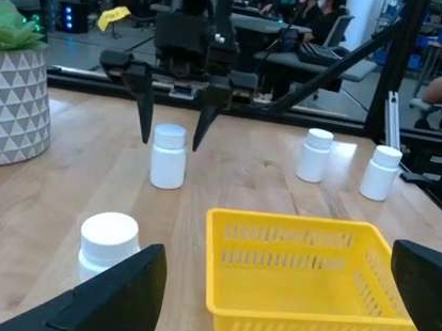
In the pointing direction, the distance still to close between the jaws and the round cap seen at (166, 133) is 28.9 cm.
With respect to the fingers, the round cap seen at (166, 133) is located on the left.
